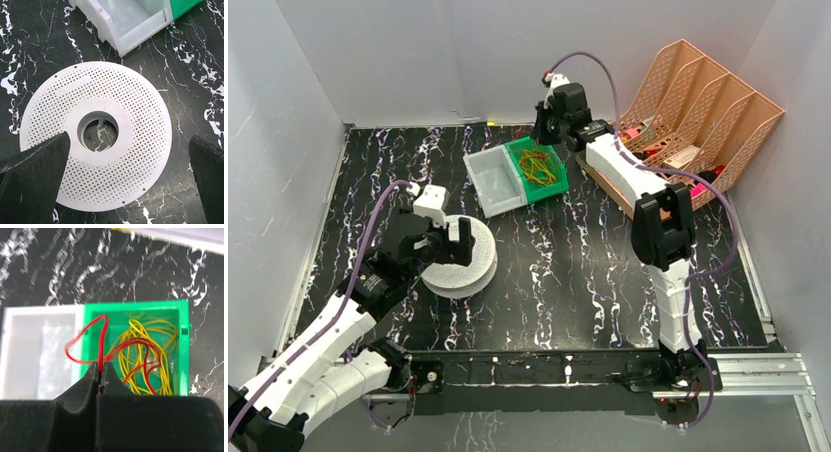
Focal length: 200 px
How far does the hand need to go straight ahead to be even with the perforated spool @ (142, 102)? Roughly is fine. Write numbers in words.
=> Eleven centimetres
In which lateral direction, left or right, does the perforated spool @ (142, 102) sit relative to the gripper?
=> Right
